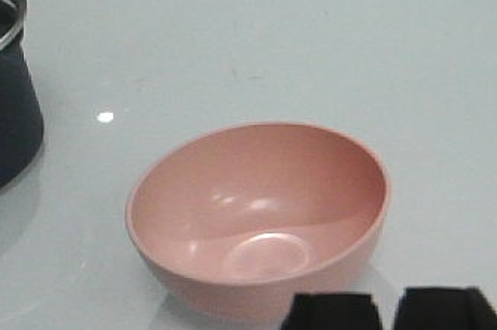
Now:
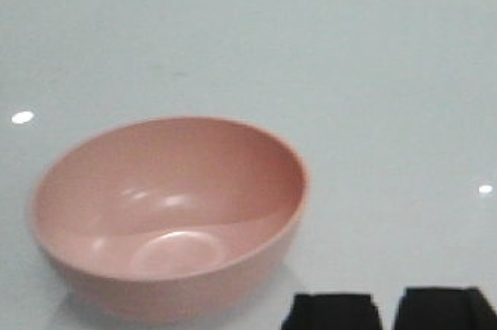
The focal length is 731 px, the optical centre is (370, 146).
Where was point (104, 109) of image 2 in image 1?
[187, 115]
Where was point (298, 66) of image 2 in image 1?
[369, 64]
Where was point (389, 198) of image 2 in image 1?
[467, 194]
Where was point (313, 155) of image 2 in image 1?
[389, 153]
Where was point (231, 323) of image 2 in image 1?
hidden
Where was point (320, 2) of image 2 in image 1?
out of view
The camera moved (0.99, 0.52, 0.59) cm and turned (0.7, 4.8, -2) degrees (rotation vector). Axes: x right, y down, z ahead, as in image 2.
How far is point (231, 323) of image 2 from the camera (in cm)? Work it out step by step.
Match in image 1: hidden, so can't triangulate
Depth by eye ~ 37.8 cm
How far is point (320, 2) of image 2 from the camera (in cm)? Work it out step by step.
Match in image 1: out of view, so can't triangulate
Depth by eye ~ 73.3 cm
